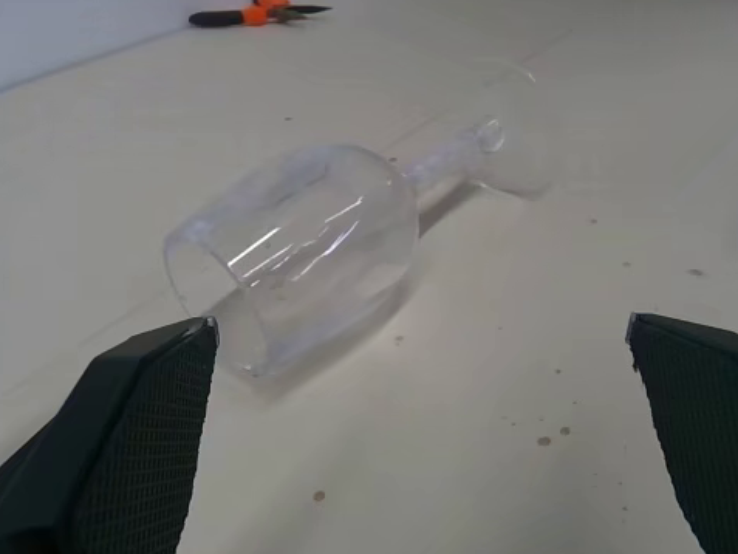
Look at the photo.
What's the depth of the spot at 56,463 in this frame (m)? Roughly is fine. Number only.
0.06
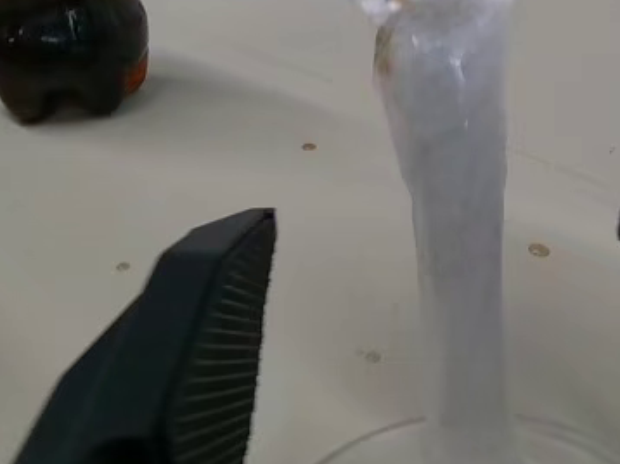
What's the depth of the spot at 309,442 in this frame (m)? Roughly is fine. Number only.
0.12
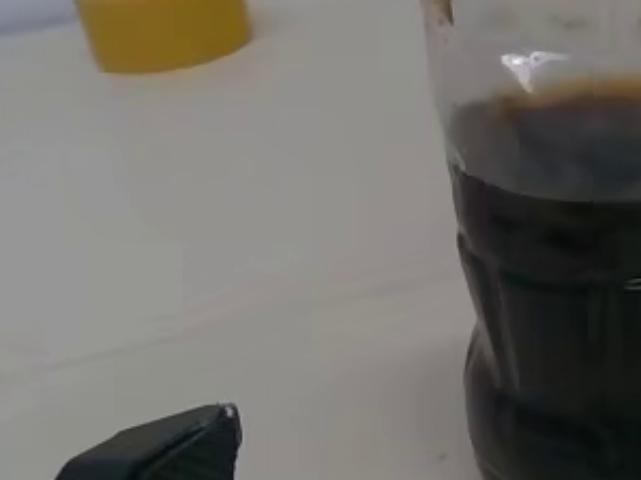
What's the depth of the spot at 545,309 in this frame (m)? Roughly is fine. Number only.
0.12
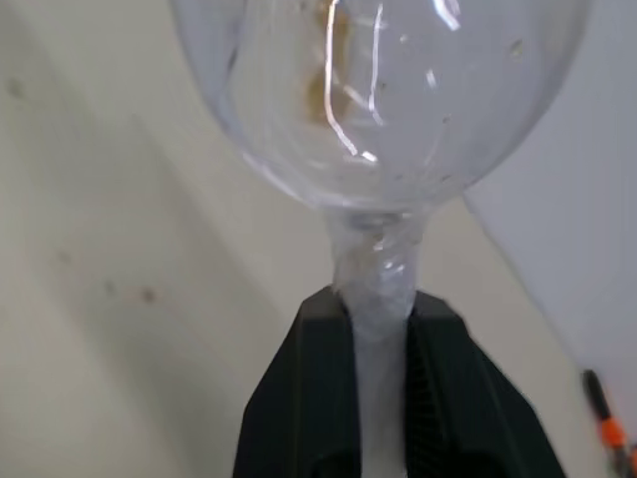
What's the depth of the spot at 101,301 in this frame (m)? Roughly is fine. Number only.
0.17
